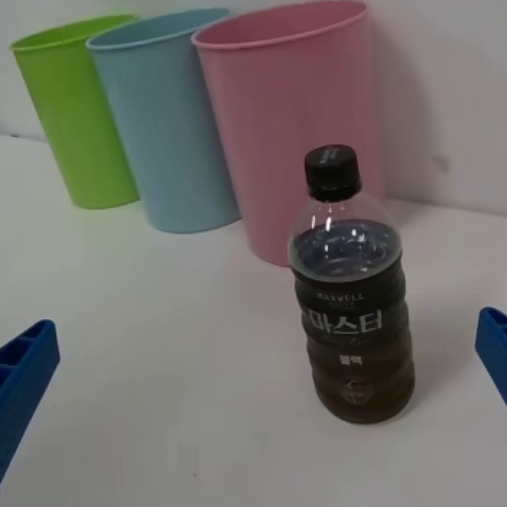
### Please check if the small PET bottle @ (348, 309)'s width goes beyond 200 mm.
no

### Check which of the lime green bin @ (74, 106) and the light blue bin @ (172, 114) is farther from the camera.
lime green bin

### Distance between the pink bin @ (298, 124) and the lime green bin @ (74, 106) please
(Unit: mm) Leave out the unit.
330

